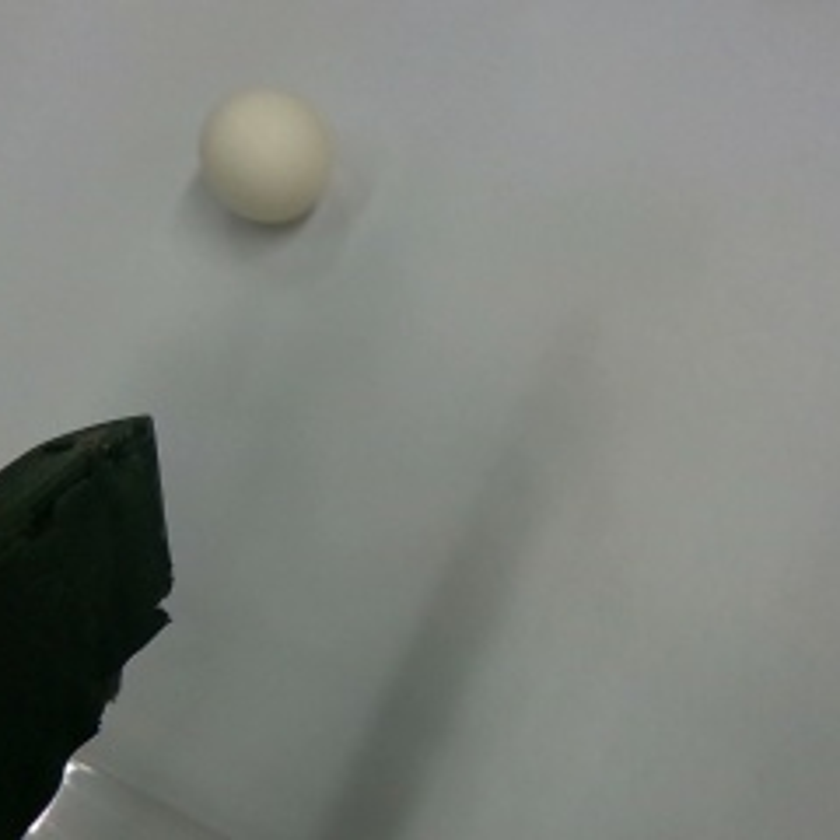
the white ball at column 264, row 138 width (real): 3.8cm
camera-to-white ball at column 264, row 138 distance: 22.0cm
